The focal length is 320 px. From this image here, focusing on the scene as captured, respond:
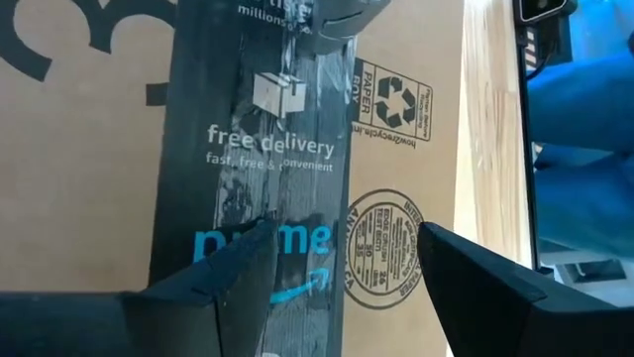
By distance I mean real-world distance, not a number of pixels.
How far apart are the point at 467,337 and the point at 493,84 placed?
13.22 inches

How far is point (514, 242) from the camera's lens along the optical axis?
351 millimetres

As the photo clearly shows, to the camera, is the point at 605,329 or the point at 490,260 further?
the point at 490,260

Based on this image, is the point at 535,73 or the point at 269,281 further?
the point at 535,73

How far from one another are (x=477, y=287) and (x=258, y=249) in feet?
0.173

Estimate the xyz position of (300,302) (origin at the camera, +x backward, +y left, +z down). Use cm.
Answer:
(-10.6, 0.6, 4.0)

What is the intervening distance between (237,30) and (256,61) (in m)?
0.011

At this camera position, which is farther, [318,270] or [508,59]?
[508,59]

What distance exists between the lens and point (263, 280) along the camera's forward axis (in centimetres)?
8.2

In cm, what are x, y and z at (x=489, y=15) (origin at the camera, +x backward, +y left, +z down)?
(-34.2, -18.3, -17.9)

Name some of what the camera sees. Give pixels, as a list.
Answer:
- black printed tape strip [260, 170]

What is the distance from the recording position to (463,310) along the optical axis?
0.078m

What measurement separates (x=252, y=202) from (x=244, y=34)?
5.2cm

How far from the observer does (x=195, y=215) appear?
0.092m

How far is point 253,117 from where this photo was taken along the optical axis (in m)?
0.099

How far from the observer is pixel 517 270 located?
0.225 ft

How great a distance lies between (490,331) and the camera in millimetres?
67

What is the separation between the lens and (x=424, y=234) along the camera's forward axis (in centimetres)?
10.1
